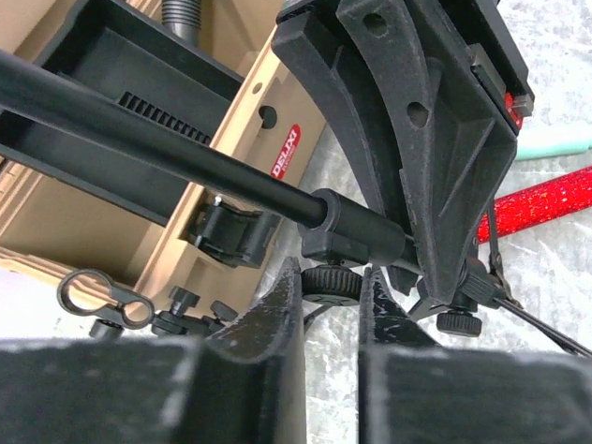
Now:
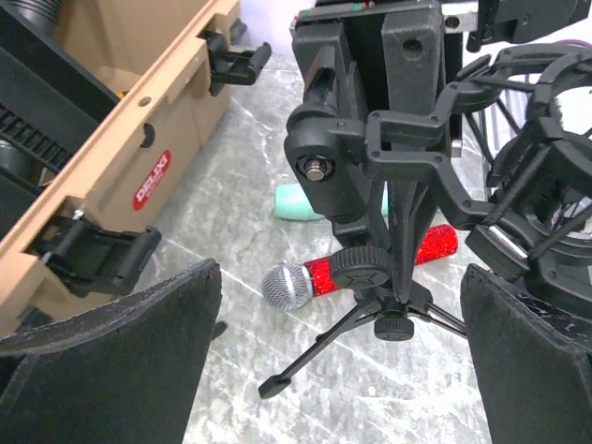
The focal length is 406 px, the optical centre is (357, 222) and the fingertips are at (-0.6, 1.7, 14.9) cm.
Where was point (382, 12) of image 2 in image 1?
out of view
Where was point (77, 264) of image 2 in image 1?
[222, 242]
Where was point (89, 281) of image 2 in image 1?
[231, 256]
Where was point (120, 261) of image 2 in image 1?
[249, 239]
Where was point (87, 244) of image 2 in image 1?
[229, 224]
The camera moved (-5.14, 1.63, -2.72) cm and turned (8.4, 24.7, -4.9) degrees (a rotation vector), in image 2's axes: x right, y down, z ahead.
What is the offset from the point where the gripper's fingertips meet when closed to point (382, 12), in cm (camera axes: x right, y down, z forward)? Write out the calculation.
Match in image 1: out of view, so can't triangulate
Depth by eye ≈ 15.6 cm
Right of the camera = (x − centre x) × depth / focal length = (382 − 357) × 15.6 / 406 = 1.0 cm
Down from the camera = (y − centre y) × depth / focal length = (12 − 222) × 15.6 / 406 = -8.1 cm
Offset = (right, down, depth) − fingertips = (1.0, -8.1, 15.6) − (-0.6, 1.7, 14.9) = (1.6, -9.8, 0.7) cm
Between the fingers? no
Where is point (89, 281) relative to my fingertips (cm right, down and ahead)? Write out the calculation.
Match in image 1: (231, 256)
Lens distortion: small
Corrected for the turn = (231, 256) rotated by (-8.4, -24.7, 4.9) degrees = (-22, 313)
Disparity in x = -22 − 89 = -111 px
Pixels from centre = -22 − 357 = -379 px
Depth = (focal length × move right − pixels from centre × move ahead) / disparity = (406 × (-5.14) − (-379) × (-2.72)) / (-111) = (-2086.84 − 1030.88) / (-111) = -3117.72 / (-111) = 28.1 cm
Right of the camera ≈ -18.8 cm
Down from the camera ≈ 4.1 cm
Offset = (right, down, depth) − fingertips = (-18.8, 4.1, 28.1) − (-0.6, 1.7, 14.9) = (-18.2, 2.4, 13.2) cm
Between the fingers? no
